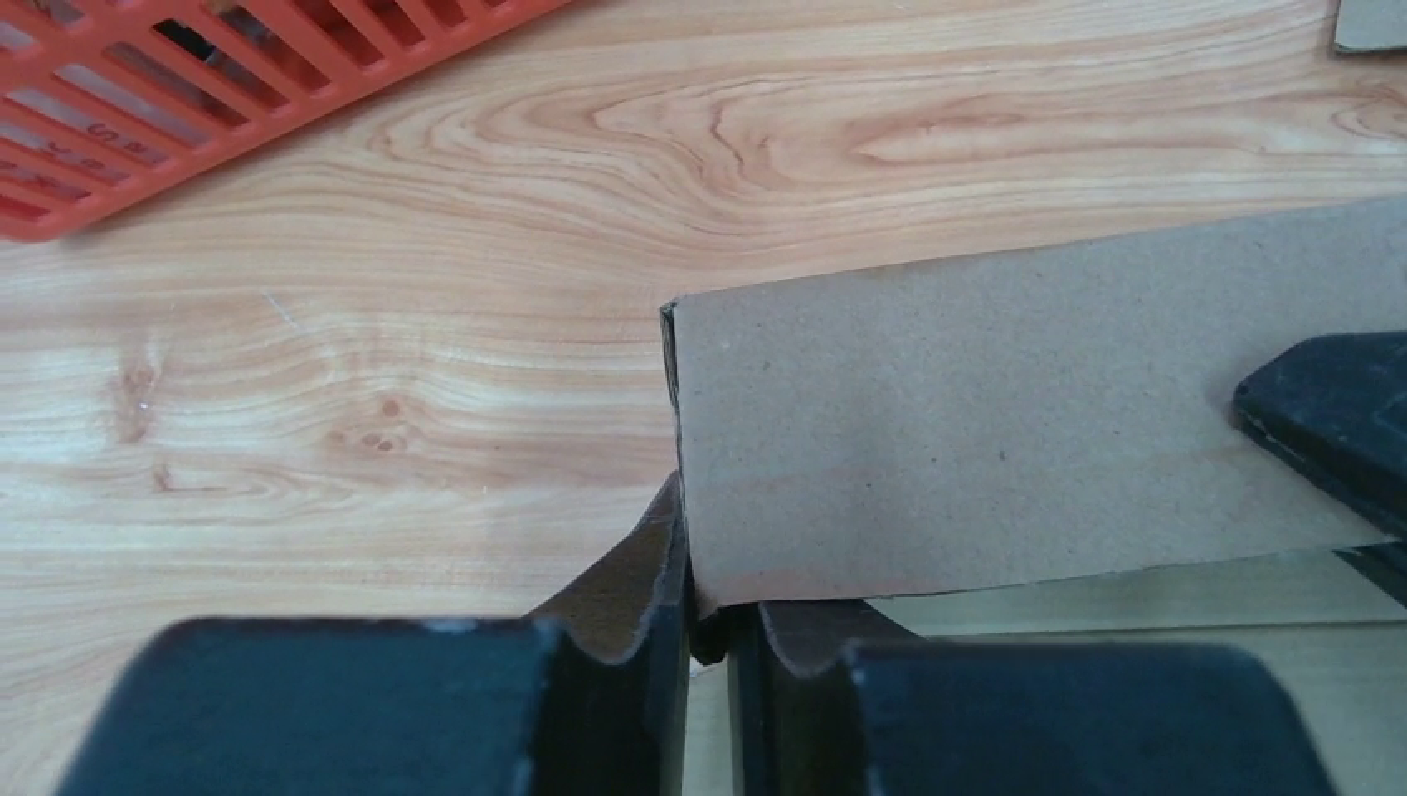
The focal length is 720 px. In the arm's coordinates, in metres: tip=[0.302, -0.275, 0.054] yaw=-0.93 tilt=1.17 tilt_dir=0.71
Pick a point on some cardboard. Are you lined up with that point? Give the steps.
Cardboard: pixel (954, 422)
Where the gripper would land if lowered vertically: (709, 488)
Gap right in the picture ≈ 0.041 m
Gap up in the picture ≈ 0.000 m
Picture right, in the arm's axes = (cos(yaw), sin(yaw)) = (cos(-0.93), sin(-0.93)) = (0.598, -0.802)
Picture up, in the arm's axes = (-sin(yaw), cos(yaw)) = (0.802, 0.598)
Move = gap right · picture right + gap up · picture up = 0.041 · (0.598, -0.802) + 0.000 · (0.802, 0.598) = (0.025, -0.033) m
Goal = tip + move = (0.302, -0.275) + (0.025, -0.033) = (0.327, -0.308) m
Distance to move = √(0.025² + (-0.033)²) = 0.041 m
Lined up (within 0.02 m)? 0.041 ≥ 0.02, so no
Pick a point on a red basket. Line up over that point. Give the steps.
Red basket: pixel (153, 87)
Where the gripper would land if lowered vertically: (709, 488)
Gap right in the picture ≈ -0.155 m
Gap up in the picture ≈ 0.112 m
Picture right, in the arm's axes = (cos(yaw), sin(yaw)) = (cos(-0.93), sin(-0.93)) = (0.598, -0.802)
Picture up, in the arm's axes = (-sin(yaw), cos(yaw)) = (0.802, 0.598)
Move = gap right · picture right + gap up · picture up = -0.155 · (0.598, -0.802) + 0.112 · (0.802, 0.598) = (-0.003, 0.191) m
Goal = tip + move = (0.302, -0.275) + (-0.003, 0.191) = (0.299, -0.084) m
Distance to move = √((-0.003)² + 0.191²) = 0.191 m
Lined up already (within 0.02 m)? 0.191 ≥ 0.02, so no
